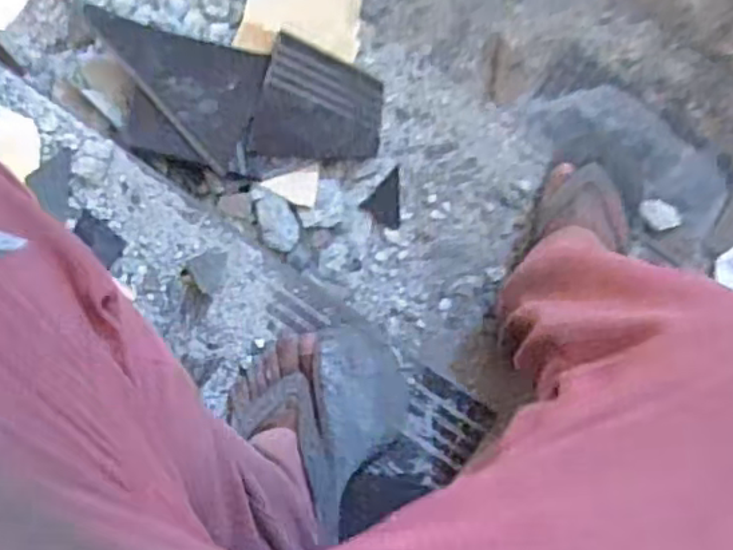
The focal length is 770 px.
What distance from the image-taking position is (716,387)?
355 mm

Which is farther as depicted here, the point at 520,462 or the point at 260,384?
the point at 260,384

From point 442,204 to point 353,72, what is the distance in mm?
168

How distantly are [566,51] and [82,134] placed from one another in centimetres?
63.1

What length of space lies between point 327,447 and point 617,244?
0.395m

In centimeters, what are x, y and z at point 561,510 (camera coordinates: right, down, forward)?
(7.8, 9.8, 32.9)

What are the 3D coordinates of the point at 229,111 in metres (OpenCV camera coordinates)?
(-0.131, -0.151, 0.710)

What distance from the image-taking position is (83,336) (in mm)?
303

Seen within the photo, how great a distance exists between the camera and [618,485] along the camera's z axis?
0.333m

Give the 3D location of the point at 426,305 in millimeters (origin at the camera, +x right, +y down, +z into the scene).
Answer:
(58, 34, 843)

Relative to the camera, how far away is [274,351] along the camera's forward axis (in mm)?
635

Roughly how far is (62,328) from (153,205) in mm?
366

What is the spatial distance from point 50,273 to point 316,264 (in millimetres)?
515

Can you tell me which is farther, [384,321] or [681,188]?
[681,188]

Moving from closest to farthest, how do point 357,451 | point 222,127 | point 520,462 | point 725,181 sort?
point 520,462 < point 357,451 < point 222,127 < point 725,181

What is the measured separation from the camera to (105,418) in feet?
1.001

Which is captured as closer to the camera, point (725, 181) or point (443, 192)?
point (443, 192)

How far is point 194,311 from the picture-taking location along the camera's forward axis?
2.116 ft

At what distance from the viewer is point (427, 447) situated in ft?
2.118

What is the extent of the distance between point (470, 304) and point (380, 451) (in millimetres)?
261

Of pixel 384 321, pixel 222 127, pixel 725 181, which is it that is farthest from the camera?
pixel 725 181

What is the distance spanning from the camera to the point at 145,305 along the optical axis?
2.087 ft

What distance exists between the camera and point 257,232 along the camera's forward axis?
768 mm
